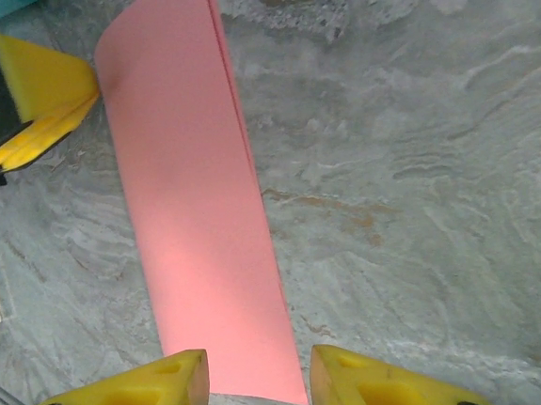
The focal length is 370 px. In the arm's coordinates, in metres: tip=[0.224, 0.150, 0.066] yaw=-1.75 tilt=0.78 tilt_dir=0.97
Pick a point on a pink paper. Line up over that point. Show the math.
Pink paper: pixel (191, 187)
Going straight down, the gripper lands at: (359, 305)
Error right in the picture ~ -0.090 m
Error up in the picture ~ 0.041 m
Picture right, in the arm's axes = (cos(yaw), sin(yaw)) = (cos(-1.75), sin(-1.75)) = (-0.178, -0.984)
Picture up, in the arm's axes = (-sin(yaw), cos(yaw)) = (0.984, -0.178)
Move = error right * picture right + error up * picture up = -0.090 * (-0.178, -0.984) + 0.041 * (0.984, -0.178) = (0.056, 0.081) m
Goal = tip + move = (0.224, 0.150) + (0.056, 0.081) = (0.280, 0.231) m
Length of the move = sqrt(0.056**2 + 0.081**2) = 0.098 m
Lined up before the move (within 0.02 m)? 0.098 >= 0.02, so no
